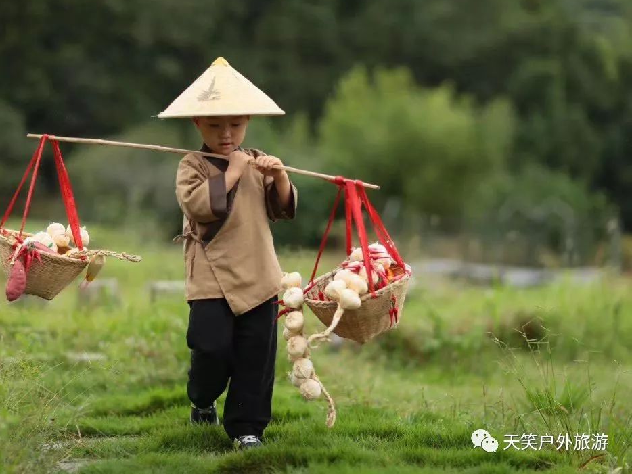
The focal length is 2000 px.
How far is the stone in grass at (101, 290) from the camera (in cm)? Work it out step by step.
Edges: (77, 292), (120, 291)
Physical size: about 34.0 cm
Size in the image = sqrt((120 - 77)^2 + (292 - 291)^2) = 43 px
Depth = focal length * physical size / size in the image = 2000 * 34.0 / 43 = 1581.4 cm
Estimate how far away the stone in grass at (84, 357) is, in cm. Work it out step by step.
Edges: (66, 357), (106, 357)
Physical size: about 22.4 cm
Size in the image = 106 - 66 = 40 px
Depth = focal length * physical size / size in the image = 2000 * 22.4 / 40 = 1120.0 cm
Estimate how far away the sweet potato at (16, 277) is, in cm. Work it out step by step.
Edges: (21, 259), (11, 301)
Physical size: about 16.7 cm
Size in the image = sqrt((21 - 11)^2 + (301 - 259)^2) = 43 px
Depth = focal length * physical size / size in the image = 2000 * 16.7 / 43 = 776.7 cm
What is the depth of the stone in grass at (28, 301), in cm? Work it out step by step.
Edges: (8, 303), (48, 301)
Physical size: about 33.1 cm
Size in the image = sqrt((48 - 8)^2 + (303 - 301)^2) = 40 px
Depth = focal length * physical size / size in the image = 2000 * 33.1 / 40 = 1655.0 cm
